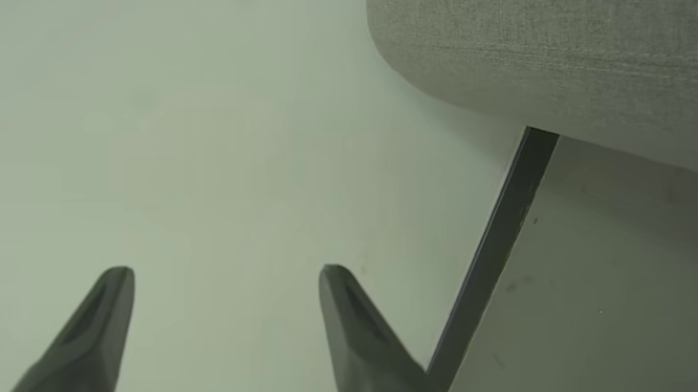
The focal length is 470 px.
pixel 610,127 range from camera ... 0.277 meters
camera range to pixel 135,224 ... 0.550 meters
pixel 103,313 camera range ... 0.086 meters
